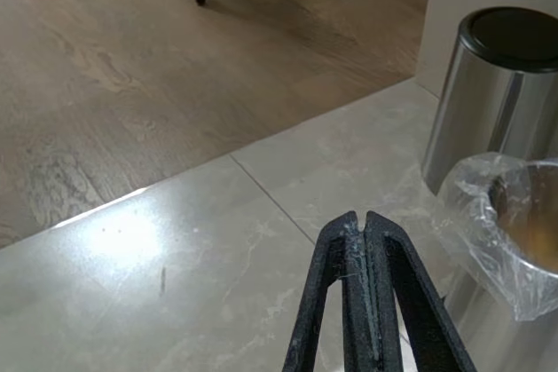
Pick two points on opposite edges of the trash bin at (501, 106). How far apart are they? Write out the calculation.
Actual size ≈ 19.5 cm
Endpoints: (442, 90), (554, 121)
Size in pixels = √((554 − 442)² + (121 − 90)²) = 116 px
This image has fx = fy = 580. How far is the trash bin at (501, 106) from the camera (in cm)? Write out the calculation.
Depth = focal length × actual size / size in pixels = 580 × 19.5 / 116 = 97.5 cm
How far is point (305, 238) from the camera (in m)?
1.055
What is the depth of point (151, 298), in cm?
96.1
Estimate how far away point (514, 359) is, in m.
0.756
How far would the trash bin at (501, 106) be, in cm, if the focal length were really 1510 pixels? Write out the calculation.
Depth = focal length × actual size / size in pixels = 1510 × 19.5 / 116 = 253.8 cm
